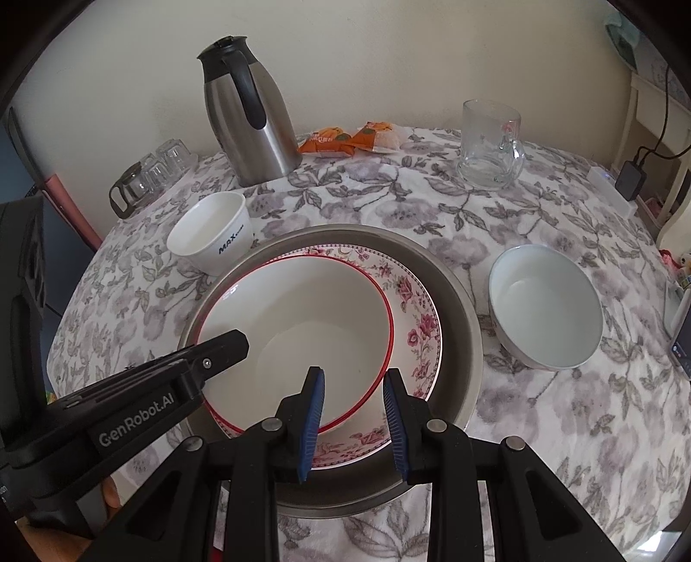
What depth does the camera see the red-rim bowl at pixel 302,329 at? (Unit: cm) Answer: 19.6
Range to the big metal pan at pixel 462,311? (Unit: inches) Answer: 6.7
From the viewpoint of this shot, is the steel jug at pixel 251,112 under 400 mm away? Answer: Yes
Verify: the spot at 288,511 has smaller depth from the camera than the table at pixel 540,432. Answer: Yes
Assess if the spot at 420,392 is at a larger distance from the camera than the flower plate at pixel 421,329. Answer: No
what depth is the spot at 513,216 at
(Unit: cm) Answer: 27.6
